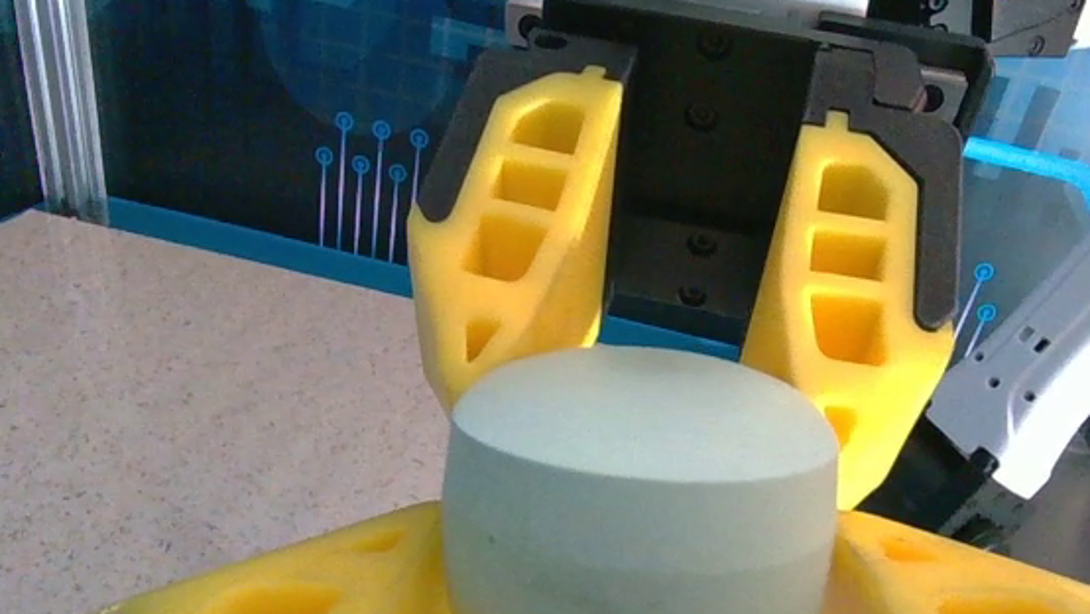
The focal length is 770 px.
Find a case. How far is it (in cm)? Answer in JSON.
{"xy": [640, 536], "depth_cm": 5.9}
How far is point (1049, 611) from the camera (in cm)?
6.5
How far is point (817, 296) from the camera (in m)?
0.11
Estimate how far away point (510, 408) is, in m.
0.07
